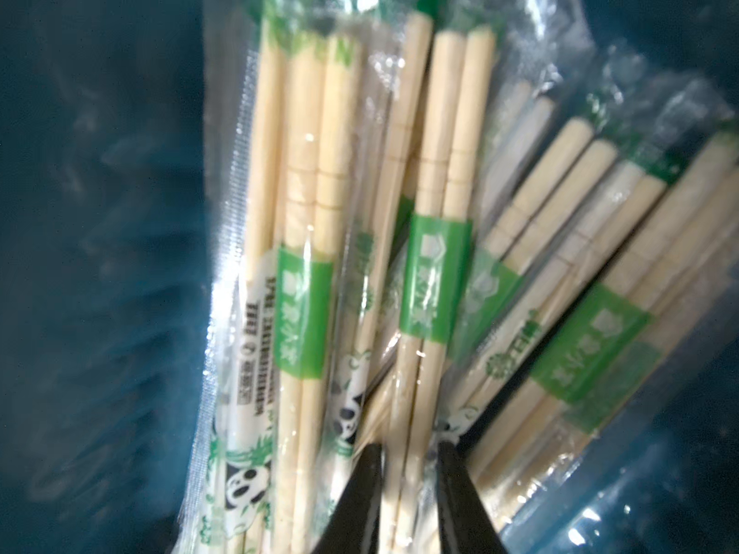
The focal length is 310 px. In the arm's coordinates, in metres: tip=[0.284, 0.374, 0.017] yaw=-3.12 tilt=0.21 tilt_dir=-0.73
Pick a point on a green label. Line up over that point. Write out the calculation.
Green label: at (439, 239)
Where the gripper would land: (409, 455)
Offset right in the picture ≈ 0.007 m
Offset up in the picture ≈ 0.065 m
Picture right, in the arm's axes = (cos(yaw), sin(yaw)) = (cos(-3.12), sin(-3.12)) = (-1.000, -0.022)
Picture up, in the arm's axes = (-sin(yaw), cos(yaw)) = (0.022, -1.000)
Move = offset right × picture right + offset up × picture up = 0.007 × (-1.000, -0.022) + 0.065 × (0.022, -1.000) = (-0.006, -0.065) m
Goal = tip + move = (0.284, 0.374) + (-0.006, -0.065) = (0.278, 0.309) m
Distance to move = √((-0.006)² + (-0.065)²) = 0.065 m
Lined up before the move (within 0.02 m)? 0.065 ≥ 0.02, so no
